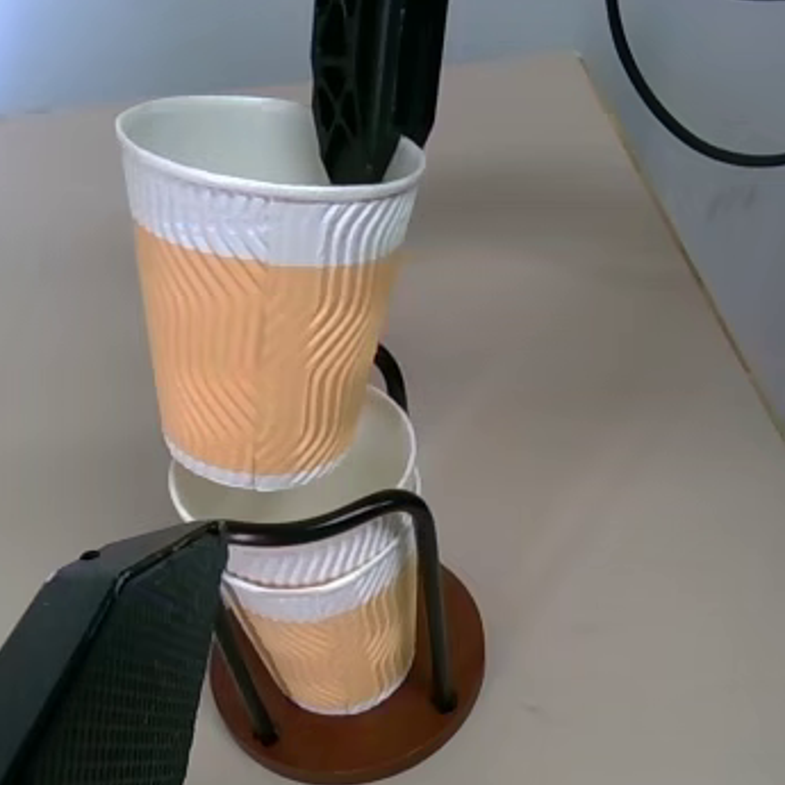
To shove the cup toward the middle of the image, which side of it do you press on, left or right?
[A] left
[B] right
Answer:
[A] left
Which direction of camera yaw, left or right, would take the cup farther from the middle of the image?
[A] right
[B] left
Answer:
[A] right
